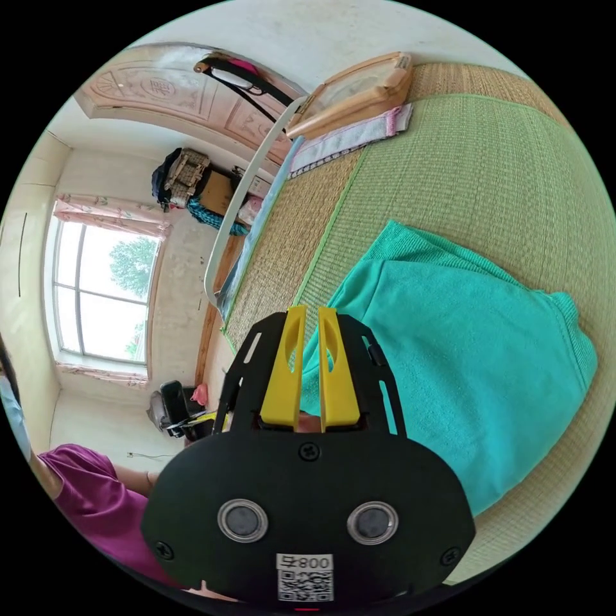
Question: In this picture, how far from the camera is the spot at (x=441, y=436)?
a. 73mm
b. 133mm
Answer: b

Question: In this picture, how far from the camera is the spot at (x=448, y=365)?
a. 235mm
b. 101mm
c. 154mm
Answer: c

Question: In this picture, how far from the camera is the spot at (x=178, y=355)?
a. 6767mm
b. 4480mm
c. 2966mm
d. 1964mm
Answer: c

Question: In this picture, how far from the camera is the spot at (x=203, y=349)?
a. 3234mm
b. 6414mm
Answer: a

